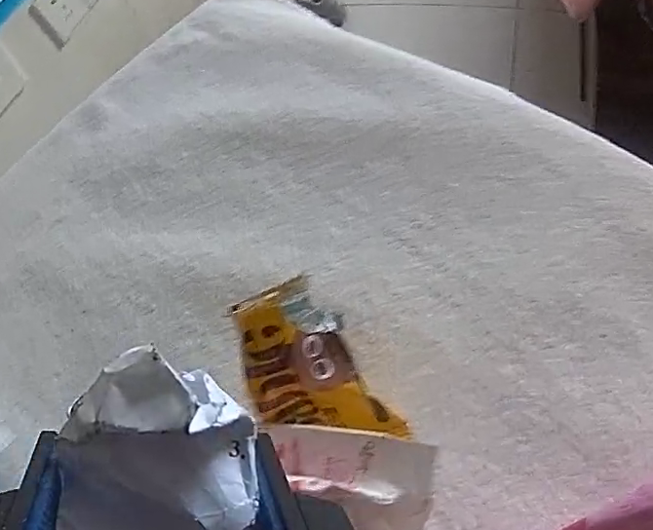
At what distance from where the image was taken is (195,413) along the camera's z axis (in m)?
0.103

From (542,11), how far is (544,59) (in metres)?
0.154

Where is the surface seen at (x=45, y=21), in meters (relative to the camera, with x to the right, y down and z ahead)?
(-0.392, -0.371, 0.765)

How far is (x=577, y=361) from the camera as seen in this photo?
8.11 inches

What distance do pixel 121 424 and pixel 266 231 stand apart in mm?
182

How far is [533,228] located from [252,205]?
0.132 m

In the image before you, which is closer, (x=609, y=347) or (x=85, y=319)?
(x=609, y=347)

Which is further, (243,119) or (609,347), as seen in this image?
(243,119)

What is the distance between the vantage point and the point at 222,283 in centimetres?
26.3

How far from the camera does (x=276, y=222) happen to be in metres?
0.277

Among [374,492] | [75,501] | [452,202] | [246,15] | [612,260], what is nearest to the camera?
[75,501]

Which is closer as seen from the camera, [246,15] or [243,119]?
[243,119]

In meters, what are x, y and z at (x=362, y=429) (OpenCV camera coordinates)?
(0.013, 0.052, 0.189)

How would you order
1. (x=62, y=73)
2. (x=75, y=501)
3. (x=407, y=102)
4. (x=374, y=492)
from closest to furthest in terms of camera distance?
(x=75, y=501)
(x=374, y=492)
(x=407, y=102)
(x=62, y=73)

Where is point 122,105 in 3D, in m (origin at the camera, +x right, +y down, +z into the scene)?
(-0.129, -0.106, 0.367)

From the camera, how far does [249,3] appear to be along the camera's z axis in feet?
1.307

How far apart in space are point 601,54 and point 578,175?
8.61 inches

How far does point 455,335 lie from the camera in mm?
224

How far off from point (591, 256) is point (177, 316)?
18.0 centimetres

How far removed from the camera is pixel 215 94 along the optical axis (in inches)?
13.59

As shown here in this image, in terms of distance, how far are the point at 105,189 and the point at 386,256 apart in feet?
0.561

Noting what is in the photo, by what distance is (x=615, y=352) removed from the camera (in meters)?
0.204

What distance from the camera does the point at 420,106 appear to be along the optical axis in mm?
296
